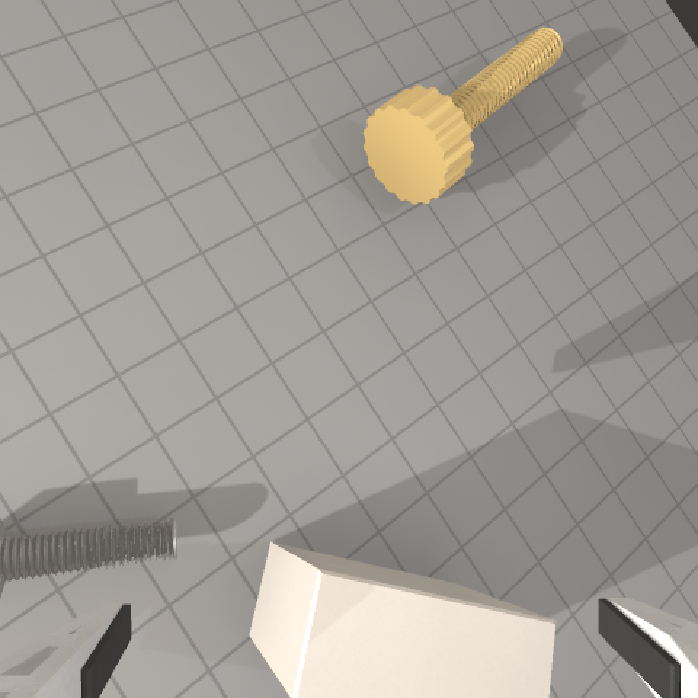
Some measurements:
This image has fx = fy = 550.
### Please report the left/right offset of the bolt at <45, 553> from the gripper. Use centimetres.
8.0 left

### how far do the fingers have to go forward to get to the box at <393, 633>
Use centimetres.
3.3

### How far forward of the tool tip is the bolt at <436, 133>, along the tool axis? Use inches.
3.5

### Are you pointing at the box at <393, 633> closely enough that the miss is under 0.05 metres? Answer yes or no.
yes

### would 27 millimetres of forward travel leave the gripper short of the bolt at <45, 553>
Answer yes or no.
yes

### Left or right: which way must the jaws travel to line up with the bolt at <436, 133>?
right

